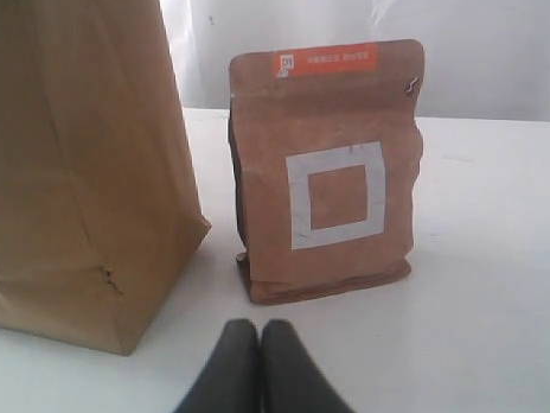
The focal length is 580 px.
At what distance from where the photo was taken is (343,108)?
37.5 cm

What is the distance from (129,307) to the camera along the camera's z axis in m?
0.382

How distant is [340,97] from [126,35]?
0.136 metres

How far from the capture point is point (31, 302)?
0.369 metres

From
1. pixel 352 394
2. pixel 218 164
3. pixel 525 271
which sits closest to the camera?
pixel 352 394

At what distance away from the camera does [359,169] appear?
1.282ft

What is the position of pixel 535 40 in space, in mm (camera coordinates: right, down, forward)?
(313, -200, 727)

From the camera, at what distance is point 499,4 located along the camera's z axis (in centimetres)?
71.3

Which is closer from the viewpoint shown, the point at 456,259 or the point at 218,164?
the point at 456,259

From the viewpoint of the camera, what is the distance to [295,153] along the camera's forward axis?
37.7 cm

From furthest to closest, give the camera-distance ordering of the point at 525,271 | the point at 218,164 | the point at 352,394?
the point at 218,164 → the point at 525,271 → the point at 352,394

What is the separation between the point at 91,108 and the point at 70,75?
2.5 cm

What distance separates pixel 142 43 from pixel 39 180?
105 millimetres

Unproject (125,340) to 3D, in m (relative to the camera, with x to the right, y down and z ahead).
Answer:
(-0.099, 0.088, 0.381)

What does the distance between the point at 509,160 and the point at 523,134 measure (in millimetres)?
76

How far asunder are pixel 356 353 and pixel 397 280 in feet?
0.285

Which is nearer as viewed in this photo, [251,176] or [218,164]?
[251,176]

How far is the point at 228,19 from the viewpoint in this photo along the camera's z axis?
0.802m

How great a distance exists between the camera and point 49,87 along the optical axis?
0.285 metres

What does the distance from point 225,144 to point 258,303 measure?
29.4 cm

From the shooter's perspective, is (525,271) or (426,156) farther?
(426,156)

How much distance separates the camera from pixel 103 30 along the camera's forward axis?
1.022 ft

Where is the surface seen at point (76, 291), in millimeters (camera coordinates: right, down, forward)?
(-123, 53, 359)
